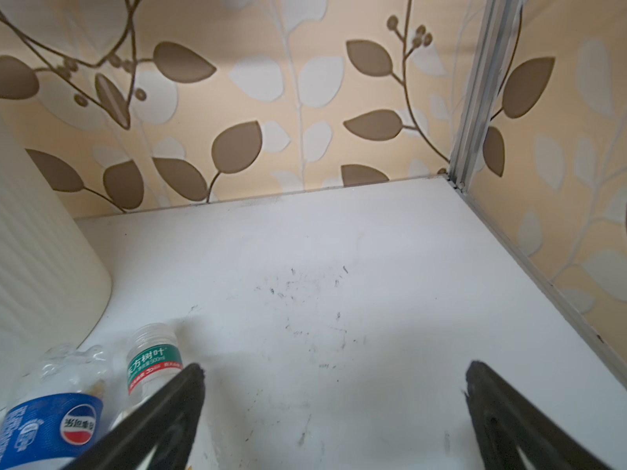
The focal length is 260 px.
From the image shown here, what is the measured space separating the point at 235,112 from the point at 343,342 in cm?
37.1

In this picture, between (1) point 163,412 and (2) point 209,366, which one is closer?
(1) point 163,412

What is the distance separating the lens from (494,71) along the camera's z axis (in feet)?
1.306

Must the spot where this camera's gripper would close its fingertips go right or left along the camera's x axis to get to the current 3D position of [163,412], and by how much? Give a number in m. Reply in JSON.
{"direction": "left", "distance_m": 0.053}

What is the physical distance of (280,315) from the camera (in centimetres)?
31.8

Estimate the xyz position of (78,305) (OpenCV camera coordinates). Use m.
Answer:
(-0.257, 0.072, 0.311)

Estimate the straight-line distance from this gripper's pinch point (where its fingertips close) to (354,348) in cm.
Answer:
19.6

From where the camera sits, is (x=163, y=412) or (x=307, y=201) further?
(x=307, y=201)

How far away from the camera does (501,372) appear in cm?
24.3

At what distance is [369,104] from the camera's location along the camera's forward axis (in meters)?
0.445

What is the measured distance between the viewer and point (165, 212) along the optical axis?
1.623 feet

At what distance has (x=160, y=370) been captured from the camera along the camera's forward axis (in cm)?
23.0

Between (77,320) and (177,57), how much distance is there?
1.129ft

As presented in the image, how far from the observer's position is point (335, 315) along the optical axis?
12.19 inches

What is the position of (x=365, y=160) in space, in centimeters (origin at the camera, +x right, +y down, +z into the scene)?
(10.2, -13.4, 50.0)

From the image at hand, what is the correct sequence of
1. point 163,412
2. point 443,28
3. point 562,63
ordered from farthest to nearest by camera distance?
1. point 443,28
2. point 562,63
3. point 163,412

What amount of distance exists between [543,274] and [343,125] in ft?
1.219

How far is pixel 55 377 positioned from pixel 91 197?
388 mm

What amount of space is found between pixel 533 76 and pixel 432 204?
0.210 meters

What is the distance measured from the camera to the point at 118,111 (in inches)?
17.03

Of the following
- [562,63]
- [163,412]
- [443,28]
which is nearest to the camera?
[163,412]

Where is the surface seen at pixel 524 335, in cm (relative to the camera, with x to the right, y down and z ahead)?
(22.5, 10.0, 26.6)

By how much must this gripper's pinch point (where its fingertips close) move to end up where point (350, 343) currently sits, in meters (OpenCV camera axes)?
(0.033, 0.059, 0.187)

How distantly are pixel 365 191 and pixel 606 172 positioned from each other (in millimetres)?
311

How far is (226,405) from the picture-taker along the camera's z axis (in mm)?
254

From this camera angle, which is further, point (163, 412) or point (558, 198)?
point (558, 198)

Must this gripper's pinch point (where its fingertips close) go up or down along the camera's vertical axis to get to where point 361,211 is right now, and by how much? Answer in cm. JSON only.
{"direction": "up", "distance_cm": 8.7}
